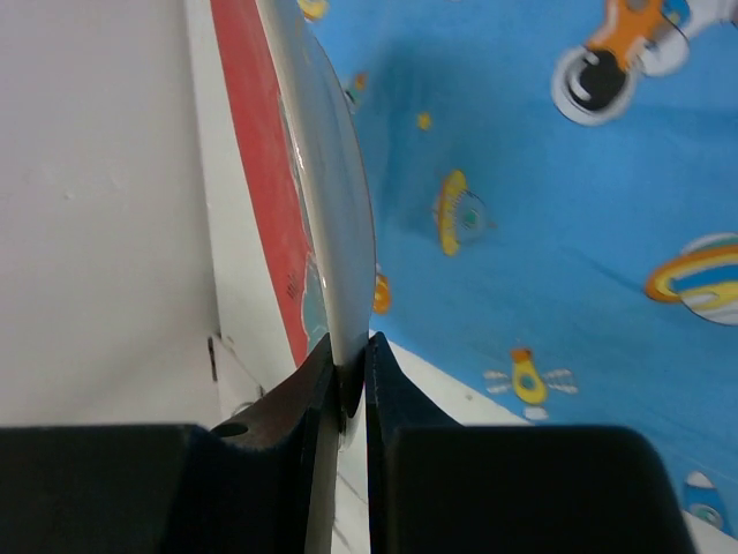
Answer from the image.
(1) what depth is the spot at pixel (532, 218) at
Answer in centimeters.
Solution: 24.7 cm
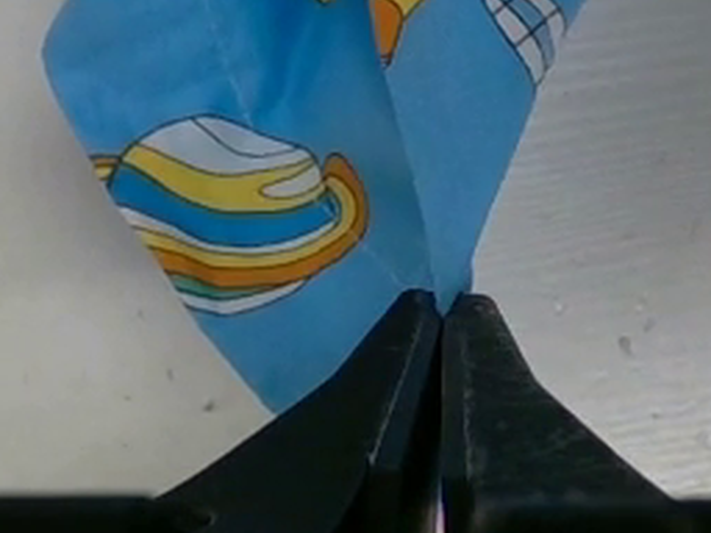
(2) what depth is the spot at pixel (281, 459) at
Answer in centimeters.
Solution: 9.0 cm
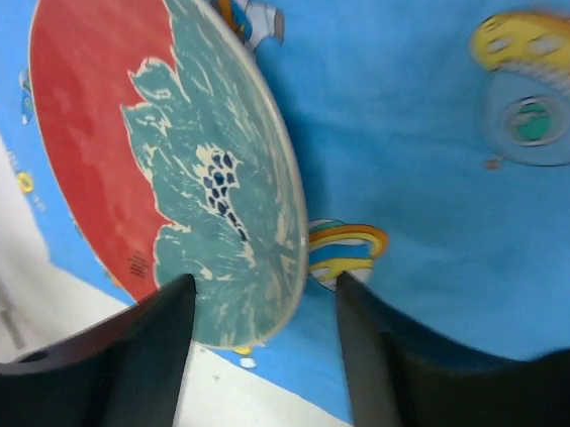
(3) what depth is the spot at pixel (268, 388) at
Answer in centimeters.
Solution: 27.7 cm
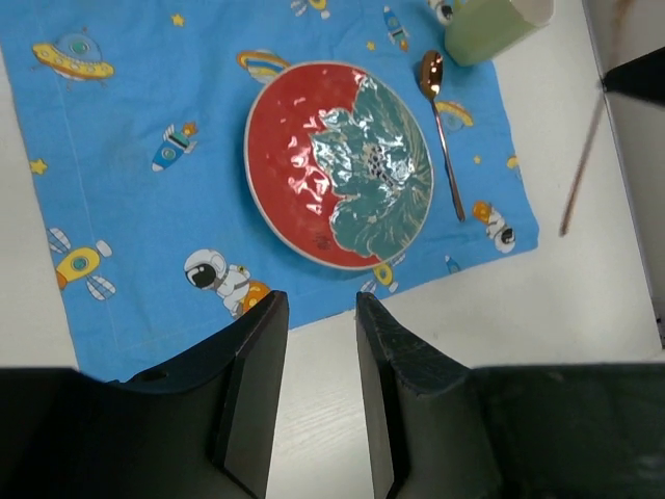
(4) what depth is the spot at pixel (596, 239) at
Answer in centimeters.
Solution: 63.3 cm
